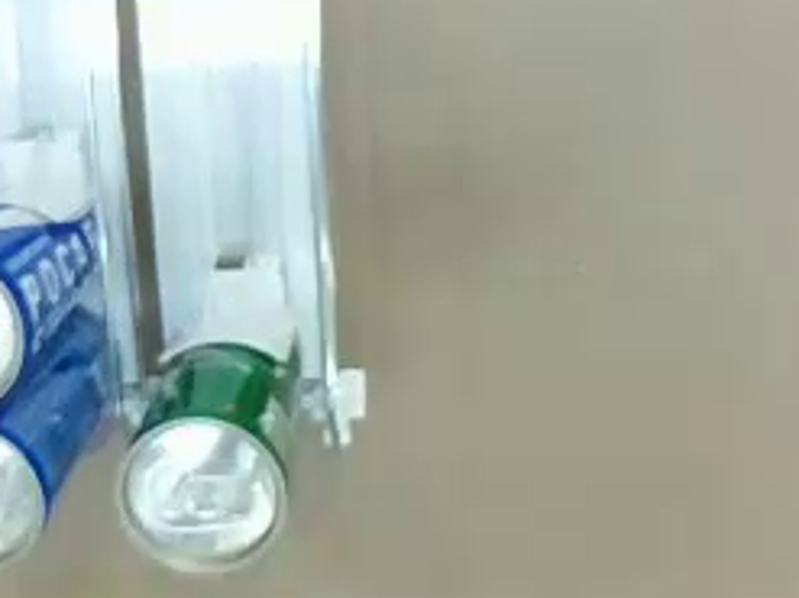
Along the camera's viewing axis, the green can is 34.8 cm out.
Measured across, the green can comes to 4.6 cm.
